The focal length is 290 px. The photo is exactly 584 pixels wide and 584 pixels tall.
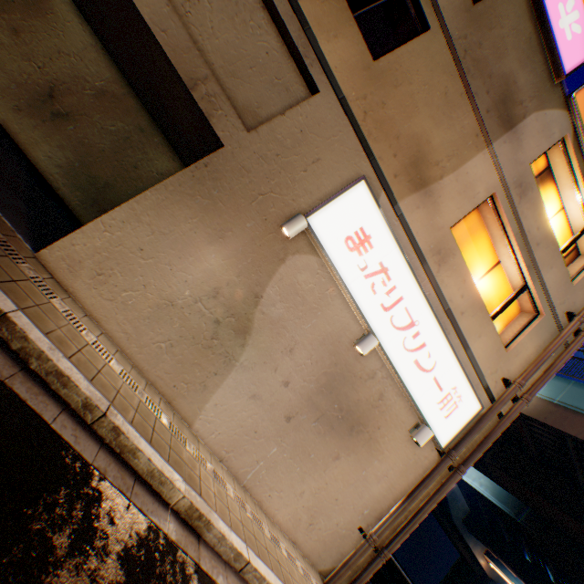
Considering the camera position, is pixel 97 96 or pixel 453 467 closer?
pixel 453 467

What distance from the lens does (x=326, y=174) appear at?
219 inches

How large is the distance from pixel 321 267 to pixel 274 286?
40.0 inches

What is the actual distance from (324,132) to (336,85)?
92 centimetres

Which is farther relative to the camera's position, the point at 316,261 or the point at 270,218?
the point at 316,261

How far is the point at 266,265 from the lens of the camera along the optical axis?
5.32 meters

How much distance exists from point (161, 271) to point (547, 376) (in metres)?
9.60

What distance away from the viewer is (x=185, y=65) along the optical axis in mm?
4637

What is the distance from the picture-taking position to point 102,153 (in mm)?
8125

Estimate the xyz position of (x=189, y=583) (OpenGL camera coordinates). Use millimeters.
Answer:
(-1029, -2921, -2926)

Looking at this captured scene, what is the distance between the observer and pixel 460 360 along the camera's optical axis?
7066 mm

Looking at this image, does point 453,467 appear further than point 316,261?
Yes

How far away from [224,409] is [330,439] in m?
2.36

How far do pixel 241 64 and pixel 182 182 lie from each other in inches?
96.7

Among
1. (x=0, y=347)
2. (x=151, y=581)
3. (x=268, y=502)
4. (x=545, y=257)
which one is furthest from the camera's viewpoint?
(x=545, y=257)

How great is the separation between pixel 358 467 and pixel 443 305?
4099mm

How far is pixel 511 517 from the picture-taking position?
1723 centimetres

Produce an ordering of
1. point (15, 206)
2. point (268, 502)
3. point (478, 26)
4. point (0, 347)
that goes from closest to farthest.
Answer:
point (0, 347), point (15, 206), point (268, 502), point (478, 26)

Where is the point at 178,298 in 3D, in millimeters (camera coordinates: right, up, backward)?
(-1898, -114, -4879)

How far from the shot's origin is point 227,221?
504cm

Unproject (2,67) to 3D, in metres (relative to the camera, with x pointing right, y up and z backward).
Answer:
(-7.24, 5.60, -7.30)

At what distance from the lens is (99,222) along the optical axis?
443cm

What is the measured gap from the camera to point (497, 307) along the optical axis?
755 cm
